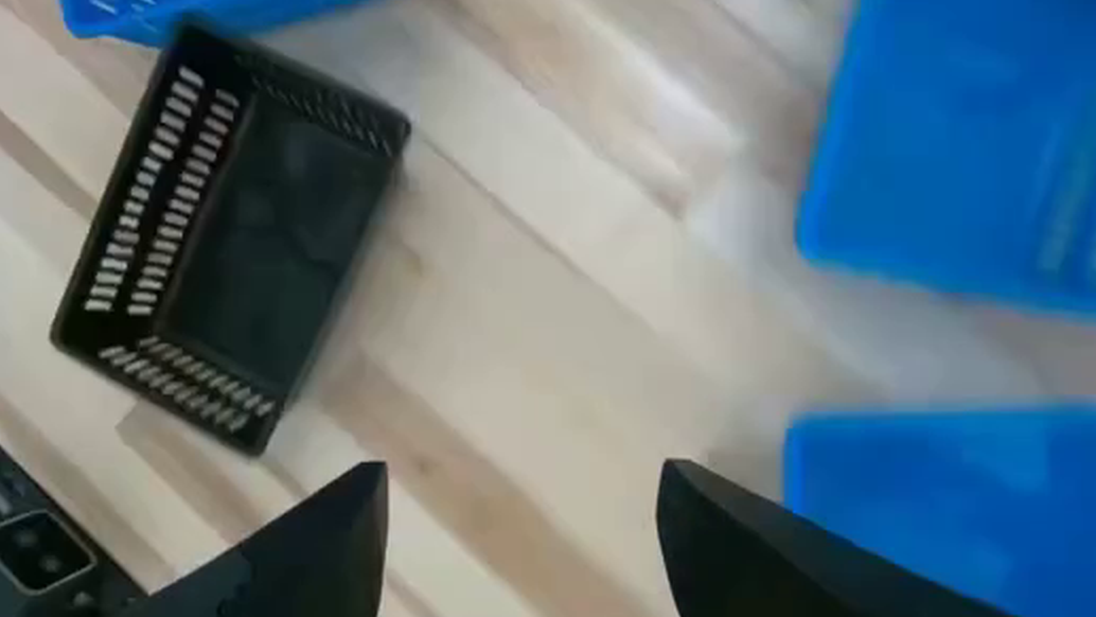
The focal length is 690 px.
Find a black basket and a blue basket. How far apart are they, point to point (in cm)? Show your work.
Black basket: pixel (263, 147), depth: about 33.7 cm
Blue basket: pixel (969, 198), depth: about 27.9 cm
Difference in the image plane: about 30.8 cm
Depth difference = 33.7 - 27.9 = 5.8 cm
Total distance = sqrt(difference in the image plane^2 + depth difference^2) = sqrt(30.8^2 + 5.8^2) = 31.3 cm
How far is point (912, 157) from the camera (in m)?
0.282
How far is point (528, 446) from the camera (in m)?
0.324
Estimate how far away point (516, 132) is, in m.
0.315
